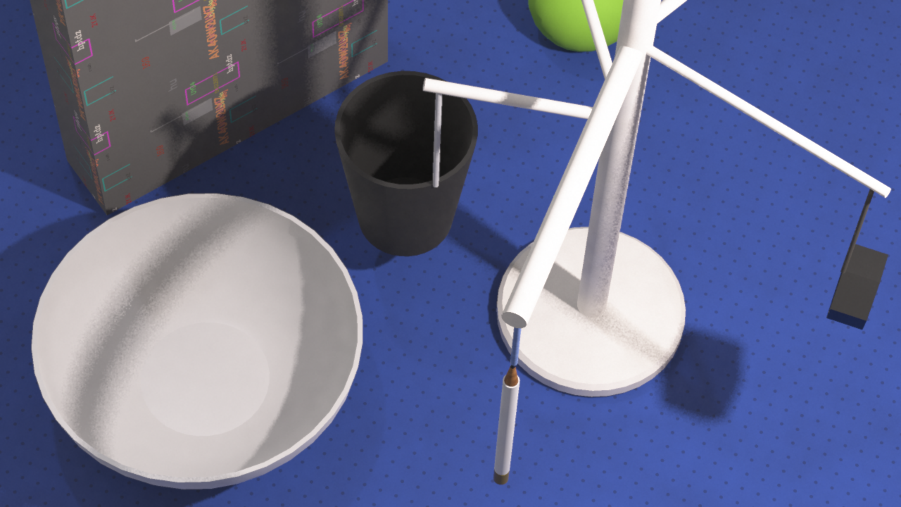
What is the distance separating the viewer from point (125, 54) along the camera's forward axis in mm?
1265

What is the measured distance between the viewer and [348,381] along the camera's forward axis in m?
1.256

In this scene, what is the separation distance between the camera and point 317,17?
136.1 centimetres

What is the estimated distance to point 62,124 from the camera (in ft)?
4.455

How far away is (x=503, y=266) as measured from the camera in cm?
137.3

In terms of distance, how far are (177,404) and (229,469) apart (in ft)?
0.208

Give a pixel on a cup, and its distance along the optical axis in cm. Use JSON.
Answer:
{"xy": [403, 154], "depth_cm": 133.0}

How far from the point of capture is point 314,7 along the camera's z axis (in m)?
1.350

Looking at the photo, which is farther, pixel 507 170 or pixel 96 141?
pixel 507 170

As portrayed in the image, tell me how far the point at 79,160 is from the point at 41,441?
18.8 centimetres

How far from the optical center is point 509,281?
135.1 cm

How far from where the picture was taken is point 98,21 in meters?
1.225

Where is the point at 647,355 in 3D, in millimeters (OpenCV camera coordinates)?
(123, 64, 1326)

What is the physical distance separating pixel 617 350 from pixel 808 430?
0.128 meters

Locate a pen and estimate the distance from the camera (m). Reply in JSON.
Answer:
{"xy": [506, 426], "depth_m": 1.118}

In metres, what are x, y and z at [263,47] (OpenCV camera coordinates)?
(-0.118, -0.130, 1.349)

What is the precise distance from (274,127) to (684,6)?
0.301 m

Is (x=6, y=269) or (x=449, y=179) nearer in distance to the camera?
(x=449, y=179)

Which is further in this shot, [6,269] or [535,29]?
[535,29]
